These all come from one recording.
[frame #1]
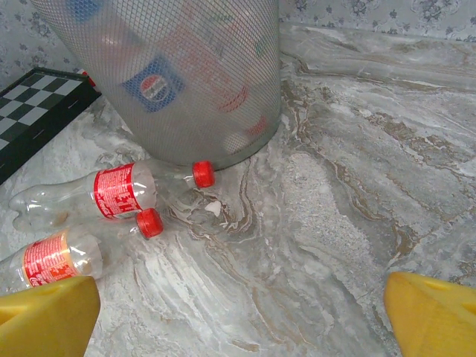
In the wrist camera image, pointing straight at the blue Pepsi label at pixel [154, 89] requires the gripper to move up.
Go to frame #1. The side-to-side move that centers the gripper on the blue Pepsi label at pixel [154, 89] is 8.0 cm to the left.
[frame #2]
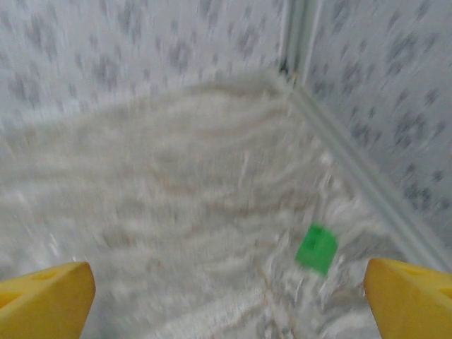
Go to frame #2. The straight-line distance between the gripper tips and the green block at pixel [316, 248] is 17.8 cm.
